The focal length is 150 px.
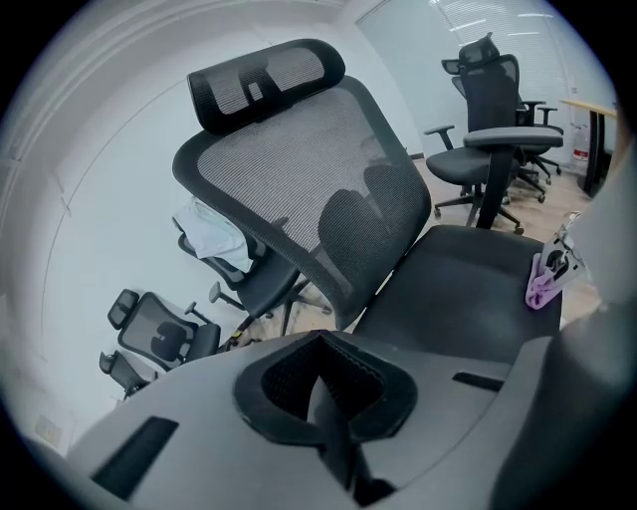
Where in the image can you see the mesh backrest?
(300, 190)

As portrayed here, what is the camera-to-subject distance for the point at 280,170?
0.859 ft

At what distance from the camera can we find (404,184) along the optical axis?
34.9cm

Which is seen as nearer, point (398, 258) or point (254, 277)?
point (398, 258)

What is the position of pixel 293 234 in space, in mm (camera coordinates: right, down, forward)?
(-44, -41, 274)

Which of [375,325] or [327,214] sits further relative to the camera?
[375,325]

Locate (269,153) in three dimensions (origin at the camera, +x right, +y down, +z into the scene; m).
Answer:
(-0.093, -0.201, 0.253)

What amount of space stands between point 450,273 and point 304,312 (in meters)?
1.088

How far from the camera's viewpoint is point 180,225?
2.751ft

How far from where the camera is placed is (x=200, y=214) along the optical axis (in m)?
0.903

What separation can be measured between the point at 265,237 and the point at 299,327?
3.488ft

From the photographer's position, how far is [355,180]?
0.310 m

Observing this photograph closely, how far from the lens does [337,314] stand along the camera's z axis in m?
0.315

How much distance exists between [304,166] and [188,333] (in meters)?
1.579

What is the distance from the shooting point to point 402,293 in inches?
15.32

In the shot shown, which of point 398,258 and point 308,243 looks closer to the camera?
point 308,243

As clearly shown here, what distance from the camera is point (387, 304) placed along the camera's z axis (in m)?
0.395

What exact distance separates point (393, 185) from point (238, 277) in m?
1.166

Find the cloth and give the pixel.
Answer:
(542, 284)
